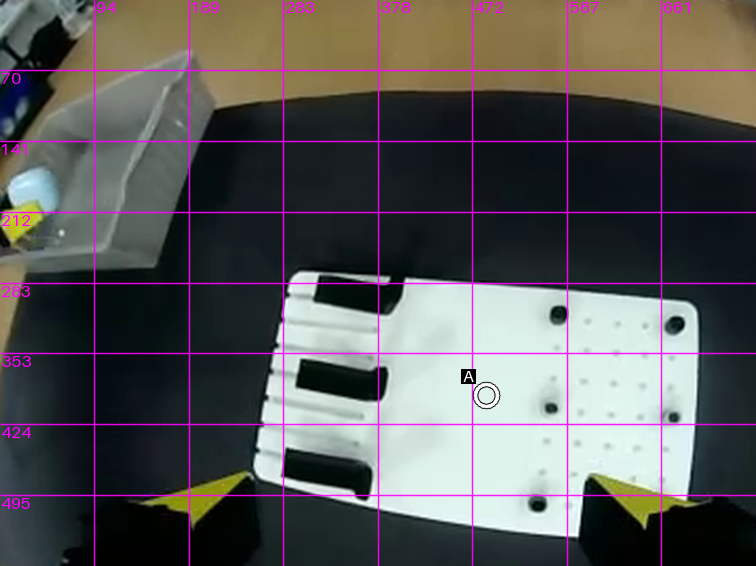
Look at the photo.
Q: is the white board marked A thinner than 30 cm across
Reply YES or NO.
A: YES.
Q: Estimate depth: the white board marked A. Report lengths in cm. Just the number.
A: 28.4
